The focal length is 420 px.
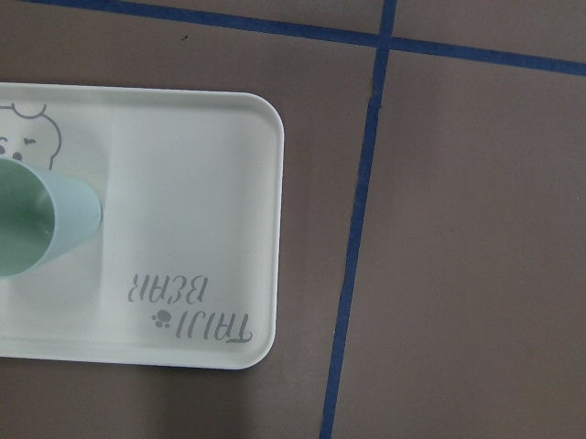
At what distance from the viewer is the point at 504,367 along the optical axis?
358mm

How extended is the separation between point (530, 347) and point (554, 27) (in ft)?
0.863

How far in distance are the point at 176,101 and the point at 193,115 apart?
0.018 metres

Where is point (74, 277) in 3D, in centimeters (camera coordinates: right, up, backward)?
(-18.3, -5.0, -35.2)

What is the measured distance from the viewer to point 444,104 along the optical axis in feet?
1.124

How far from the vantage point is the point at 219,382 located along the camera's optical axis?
0.359m

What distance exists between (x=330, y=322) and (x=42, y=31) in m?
0.334

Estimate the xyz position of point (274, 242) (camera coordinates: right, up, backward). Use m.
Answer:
(-0.016, -0.020, -0.350)

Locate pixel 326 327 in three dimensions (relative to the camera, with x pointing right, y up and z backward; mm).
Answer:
(27, -92, -356)

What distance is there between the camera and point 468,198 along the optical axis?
1.142ft

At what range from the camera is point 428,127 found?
34.4 centimetres

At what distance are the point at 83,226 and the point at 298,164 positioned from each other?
0.176 metres

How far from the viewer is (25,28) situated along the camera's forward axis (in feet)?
1.113

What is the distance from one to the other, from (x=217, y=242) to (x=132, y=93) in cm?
13.8

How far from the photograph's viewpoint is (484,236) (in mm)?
350

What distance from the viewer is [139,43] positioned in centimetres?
34.0

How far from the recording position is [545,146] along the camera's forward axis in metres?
0.345

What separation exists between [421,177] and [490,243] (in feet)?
0.261
